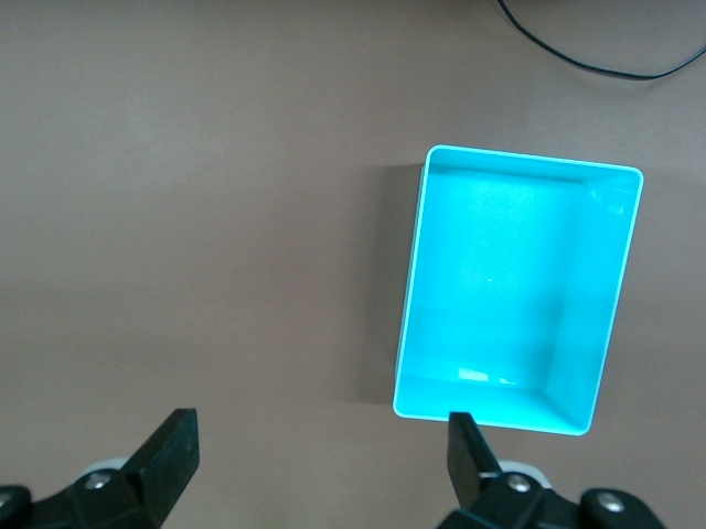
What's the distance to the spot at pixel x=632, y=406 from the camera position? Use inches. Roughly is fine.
about 24 inches
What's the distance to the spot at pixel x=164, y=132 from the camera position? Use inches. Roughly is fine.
about 22 inches
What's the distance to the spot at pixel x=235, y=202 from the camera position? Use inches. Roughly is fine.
about 23 inches
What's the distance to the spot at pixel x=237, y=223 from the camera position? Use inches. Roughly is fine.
about 23 inches
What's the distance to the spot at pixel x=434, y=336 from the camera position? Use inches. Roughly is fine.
about 24 inches
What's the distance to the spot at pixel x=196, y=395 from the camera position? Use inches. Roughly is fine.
about 24 inches
